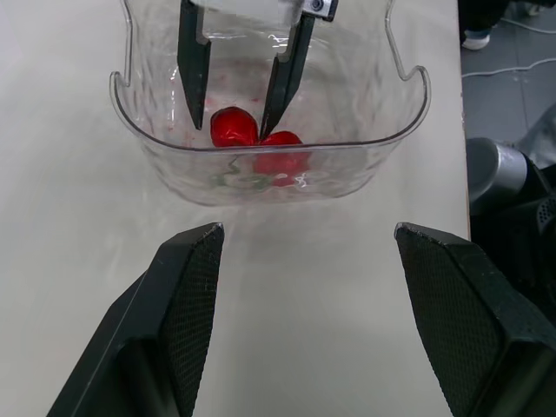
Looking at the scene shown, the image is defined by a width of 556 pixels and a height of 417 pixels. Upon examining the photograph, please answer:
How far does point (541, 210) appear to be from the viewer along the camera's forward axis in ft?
1.012

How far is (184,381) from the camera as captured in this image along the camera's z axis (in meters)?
0.067

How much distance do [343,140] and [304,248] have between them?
0.084m

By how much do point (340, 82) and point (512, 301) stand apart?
0.227 m

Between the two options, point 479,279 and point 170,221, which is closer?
point 479,279

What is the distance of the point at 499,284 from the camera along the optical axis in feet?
0.212

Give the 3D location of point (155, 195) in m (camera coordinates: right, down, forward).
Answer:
(-0.075, -0.010, 0.207)

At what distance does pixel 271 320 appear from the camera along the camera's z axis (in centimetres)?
18.1

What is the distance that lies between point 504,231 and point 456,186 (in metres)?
0.145

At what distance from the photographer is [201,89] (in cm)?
19.7

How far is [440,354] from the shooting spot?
0.075m

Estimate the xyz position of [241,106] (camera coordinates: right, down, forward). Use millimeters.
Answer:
(-27, -74, 239)

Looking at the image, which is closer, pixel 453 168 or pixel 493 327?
pixel 493 327

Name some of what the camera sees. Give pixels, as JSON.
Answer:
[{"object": "clear bowl", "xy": [156, 147]}]

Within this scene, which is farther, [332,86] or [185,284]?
[332,86]

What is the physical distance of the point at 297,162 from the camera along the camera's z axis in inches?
8.20

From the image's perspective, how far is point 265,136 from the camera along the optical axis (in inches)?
8.90
